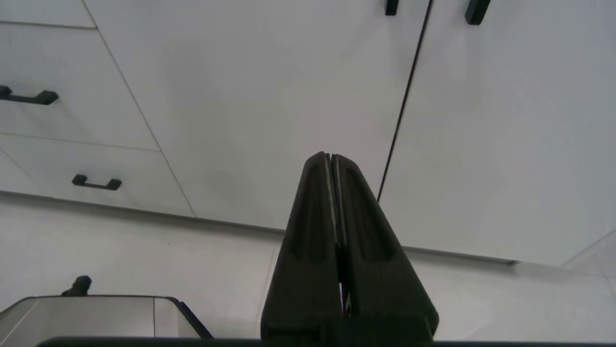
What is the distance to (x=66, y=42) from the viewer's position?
389mm

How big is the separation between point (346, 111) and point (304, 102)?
57mm

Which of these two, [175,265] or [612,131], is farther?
[175,265]

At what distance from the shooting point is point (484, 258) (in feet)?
2.295

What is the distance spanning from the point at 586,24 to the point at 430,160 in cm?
22.1

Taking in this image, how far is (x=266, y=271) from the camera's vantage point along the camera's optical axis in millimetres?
692

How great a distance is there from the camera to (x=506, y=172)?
0.458 meters

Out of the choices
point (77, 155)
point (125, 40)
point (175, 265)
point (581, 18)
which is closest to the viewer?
point (581, 18)

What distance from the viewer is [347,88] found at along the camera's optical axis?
1.268ft

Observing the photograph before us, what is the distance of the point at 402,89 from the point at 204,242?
0.565m

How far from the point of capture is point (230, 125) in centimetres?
46.0

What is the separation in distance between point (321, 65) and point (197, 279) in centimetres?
53.8

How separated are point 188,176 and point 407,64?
0.413 m

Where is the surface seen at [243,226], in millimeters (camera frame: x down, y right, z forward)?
(130, -153, 755)

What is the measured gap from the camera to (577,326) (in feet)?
2.014

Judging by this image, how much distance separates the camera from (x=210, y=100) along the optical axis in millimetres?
429

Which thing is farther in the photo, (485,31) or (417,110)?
(417,110)

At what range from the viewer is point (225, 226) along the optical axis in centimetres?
75.9

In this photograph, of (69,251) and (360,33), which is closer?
(360,33)

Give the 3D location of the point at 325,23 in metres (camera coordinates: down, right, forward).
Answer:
(-0.157, 0.020, 0.330)

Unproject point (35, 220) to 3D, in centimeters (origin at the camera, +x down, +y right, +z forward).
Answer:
(11.8, -67.7, 77.8)

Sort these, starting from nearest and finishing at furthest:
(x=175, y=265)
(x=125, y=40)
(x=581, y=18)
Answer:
(x=581, y=18), (x=125, y=40), (x=175, y=265)

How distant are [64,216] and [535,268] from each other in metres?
1.121
